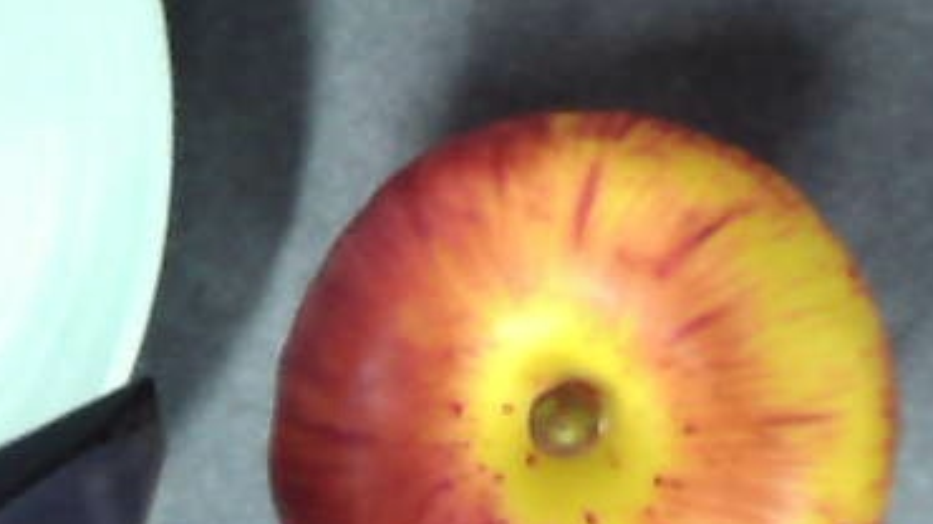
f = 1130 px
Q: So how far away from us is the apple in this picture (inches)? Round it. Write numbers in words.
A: Five inches
